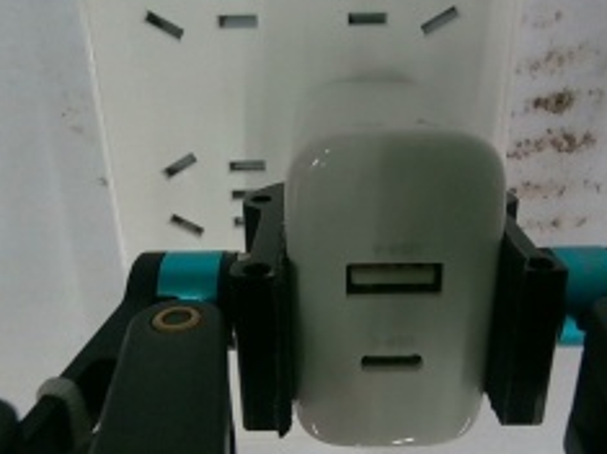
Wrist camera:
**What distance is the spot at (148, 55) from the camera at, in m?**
approx. 0.112 metres

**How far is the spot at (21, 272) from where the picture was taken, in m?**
approx. 0.163 metres

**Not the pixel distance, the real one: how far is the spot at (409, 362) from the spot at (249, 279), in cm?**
approx. 3.2 centimetres

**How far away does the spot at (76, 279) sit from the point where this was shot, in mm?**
approx. 163 millimetres

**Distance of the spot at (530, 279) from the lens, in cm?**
approx. 8.2 centimetres

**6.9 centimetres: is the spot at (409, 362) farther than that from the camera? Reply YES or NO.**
YES

